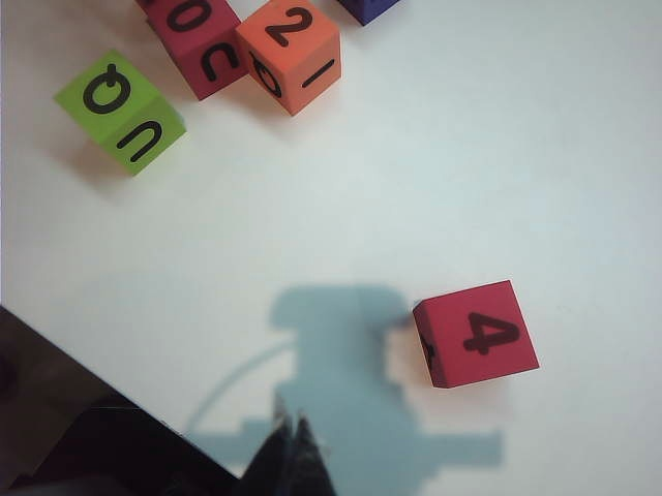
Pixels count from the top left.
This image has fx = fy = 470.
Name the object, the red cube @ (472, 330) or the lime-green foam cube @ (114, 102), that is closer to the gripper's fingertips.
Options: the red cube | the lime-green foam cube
the red cube

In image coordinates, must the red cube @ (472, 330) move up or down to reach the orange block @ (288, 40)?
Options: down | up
up

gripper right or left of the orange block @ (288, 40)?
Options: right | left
right

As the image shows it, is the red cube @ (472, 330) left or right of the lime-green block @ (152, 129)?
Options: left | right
right

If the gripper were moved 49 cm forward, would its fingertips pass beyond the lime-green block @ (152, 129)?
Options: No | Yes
Yes

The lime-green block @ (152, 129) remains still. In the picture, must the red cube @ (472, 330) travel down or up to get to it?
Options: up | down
up

